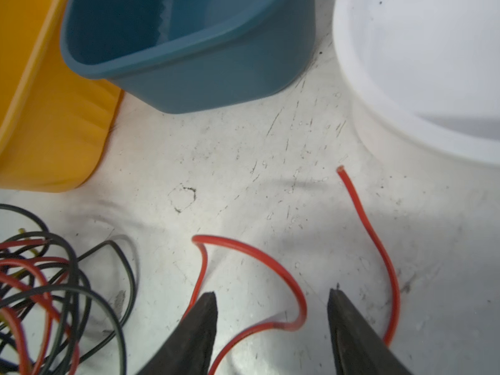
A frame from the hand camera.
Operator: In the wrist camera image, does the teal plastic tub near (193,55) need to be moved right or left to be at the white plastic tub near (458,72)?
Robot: Right
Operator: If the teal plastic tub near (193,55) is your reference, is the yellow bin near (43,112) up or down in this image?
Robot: Down
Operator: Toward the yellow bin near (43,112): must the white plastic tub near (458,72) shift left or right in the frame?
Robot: Left
